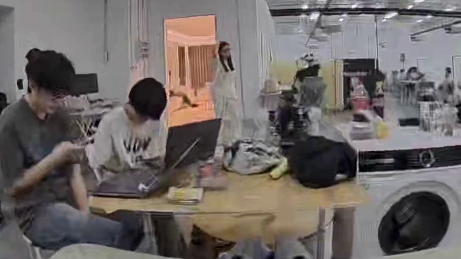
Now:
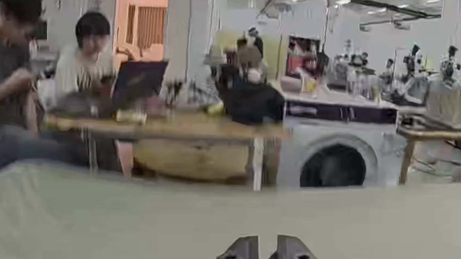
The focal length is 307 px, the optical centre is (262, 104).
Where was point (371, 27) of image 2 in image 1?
[422, 36]
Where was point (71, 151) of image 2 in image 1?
[124, 225]
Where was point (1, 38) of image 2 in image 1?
[38, 112]
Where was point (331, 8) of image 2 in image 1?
[379, 23]
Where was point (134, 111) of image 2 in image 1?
[189, 185]
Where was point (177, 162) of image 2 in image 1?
[242, 225]
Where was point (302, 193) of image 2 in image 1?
[383, 257]
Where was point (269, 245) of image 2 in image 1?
out of view
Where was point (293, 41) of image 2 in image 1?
[348, 64]
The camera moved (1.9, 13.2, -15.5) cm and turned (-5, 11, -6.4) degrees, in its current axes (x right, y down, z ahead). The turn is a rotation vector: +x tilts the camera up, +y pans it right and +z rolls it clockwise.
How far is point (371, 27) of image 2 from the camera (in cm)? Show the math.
Match in image 1: (422, 36)
Lens distortion: too large to triangulate
Depth ~ 812.6 cm
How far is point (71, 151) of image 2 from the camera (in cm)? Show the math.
Match in image 1: (124, 225)
Lens distortion: too large to triangulate
Depth ~ 120.5 cm
